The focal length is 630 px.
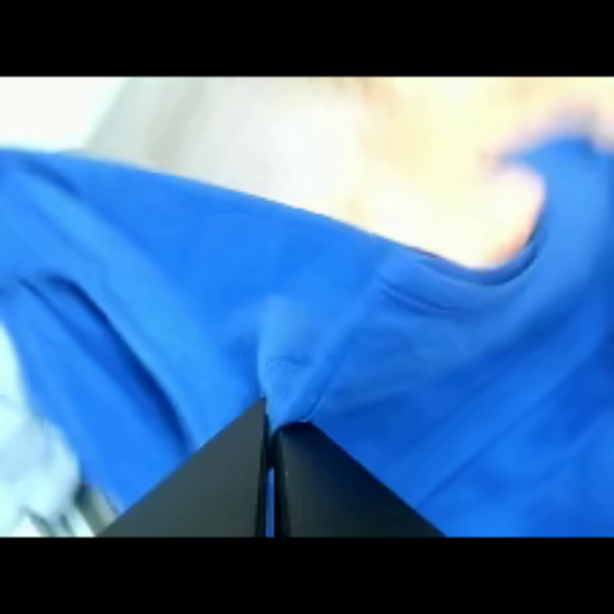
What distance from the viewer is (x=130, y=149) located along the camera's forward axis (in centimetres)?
77.6

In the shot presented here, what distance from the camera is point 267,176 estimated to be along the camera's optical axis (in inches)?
24.55

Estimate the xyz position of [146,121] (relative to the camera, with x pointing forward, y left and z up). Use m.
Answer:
(0.778, 0.148, 0.268)

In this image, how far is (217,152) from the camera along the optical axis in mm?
680

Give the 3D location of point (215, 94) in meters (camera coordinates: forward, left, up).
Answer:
(0.720, 0.059, 0.279)

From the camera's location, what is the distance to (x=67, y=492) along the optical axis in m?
0.649

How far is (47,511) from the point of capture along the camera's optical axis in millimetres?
645

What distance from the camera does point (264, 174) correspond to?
2.057 feet

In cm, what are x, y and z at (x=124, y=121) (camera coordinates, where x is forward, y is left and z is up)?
(80.8, 18.1, 27.8)

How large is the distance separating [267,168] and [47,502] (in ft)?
1.335

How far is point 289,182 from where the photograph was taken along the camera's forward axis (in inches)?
23.75

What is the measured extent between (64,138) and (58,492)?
47.4cm

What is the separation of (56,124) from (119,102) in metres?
0.092

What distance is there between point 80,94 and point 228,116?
27.6cm

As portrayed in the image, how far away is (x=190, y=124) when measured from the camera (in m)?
0.725

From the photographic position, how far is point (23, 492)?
25.83 inches
